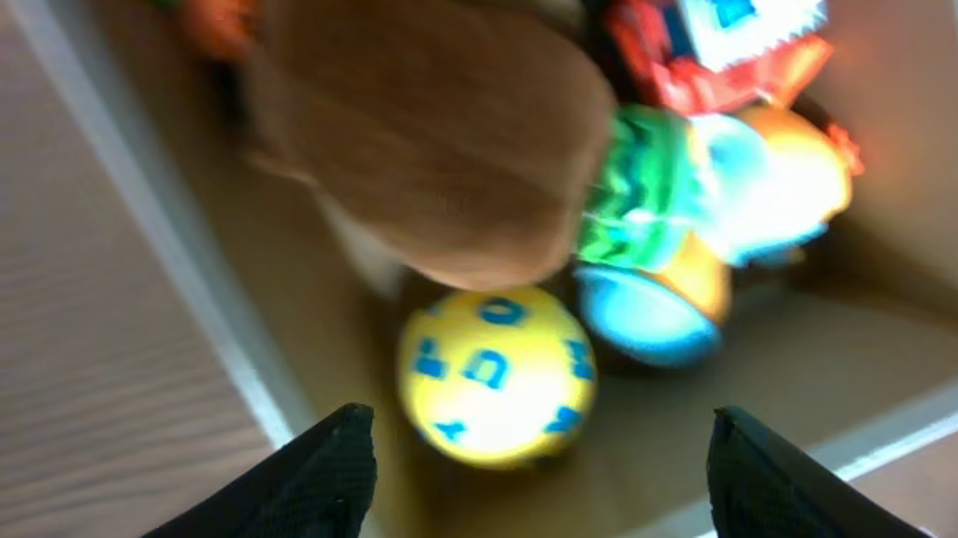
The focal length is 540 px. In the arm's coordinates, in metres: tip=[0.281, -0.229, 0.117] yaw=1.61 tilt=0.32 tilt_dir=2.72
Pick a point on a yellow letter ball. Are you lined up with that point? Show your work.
Yellow letter ball: at (493, 361)
Spot straight below the gripper: (497, 316)
Gap right in the picture ≈ -0.001 m
Gap up in the picture ≈ -0.011 m
Picture right, in the arm's axes = (cos(yaw), sin(yaw)) = (cos(1.61), sin(1.61)) = (-0.039, 0.999)
Picture up, in the arm's axes = (-sin(yaw), cos(yaw)) = (-0.999, -0.039)
Move = gap right × picture right + gap up × picture up = -0.001 × (-0.039, 0.999) + (-0.011) × (-0.999, -0.039) = (0.011, -0.001) m
Target = tip + move = (0.281, -0.229) + (0.011, -0.001) = (0.292, -0.230) m
Length of the move = √(0.011² + (-0.001)²) = 0.011 m
Lined up (within 0.02 m)? 0.011 < 0.02, so yes
